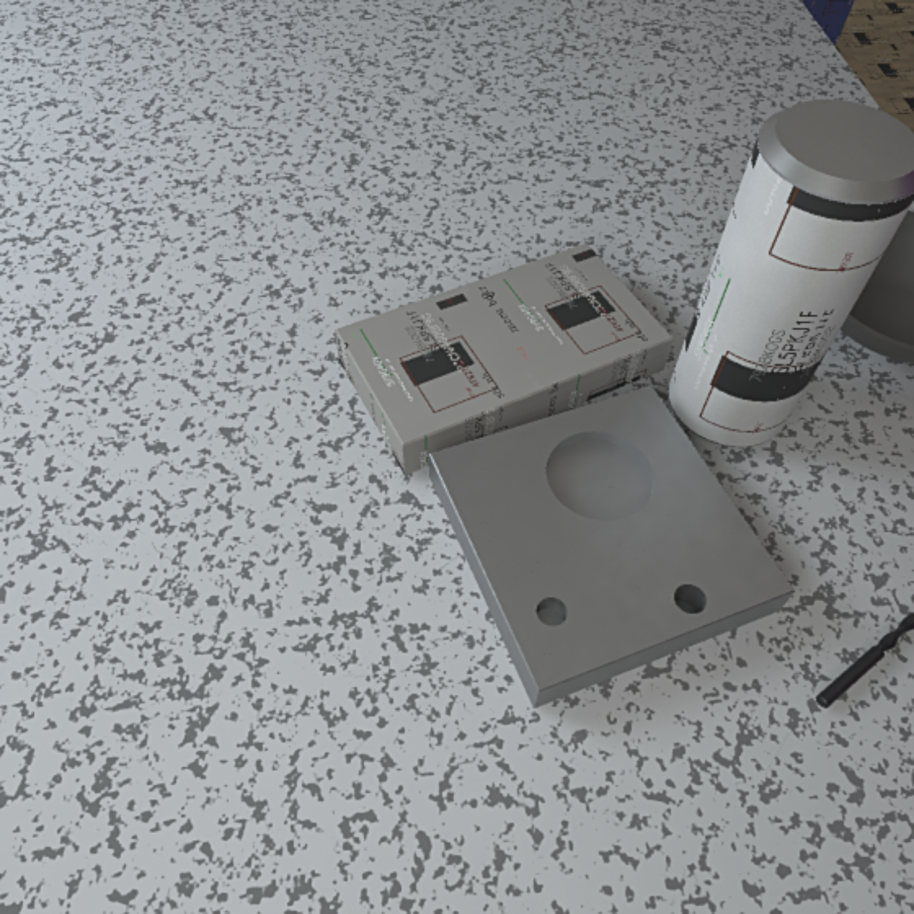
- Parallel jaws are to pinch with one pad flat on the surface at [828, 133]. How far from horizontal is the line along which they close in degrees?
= 90
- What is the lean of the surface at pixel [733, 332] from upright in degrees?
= 0
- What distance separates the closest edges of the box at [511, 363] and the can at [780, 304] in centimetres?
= 0.6
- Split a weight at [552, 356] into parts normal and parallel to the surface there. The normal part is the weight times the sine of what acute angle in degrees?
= 90
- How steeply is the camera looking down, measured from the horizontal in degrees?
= 55
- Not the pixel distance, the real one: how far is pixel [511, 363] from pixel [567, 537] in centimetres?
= 8.6
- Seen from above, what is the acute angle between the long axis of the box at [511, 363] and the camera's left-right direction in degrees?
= 27
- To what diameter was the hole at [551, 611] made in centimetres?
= 1.1
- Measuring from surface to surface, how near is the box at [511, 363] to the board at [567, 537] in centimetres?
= 0.5
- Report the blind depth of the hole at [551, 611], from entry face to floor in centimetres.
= 0.9
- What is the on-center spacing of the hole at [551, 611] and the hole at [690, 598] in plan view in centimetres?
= 5.0
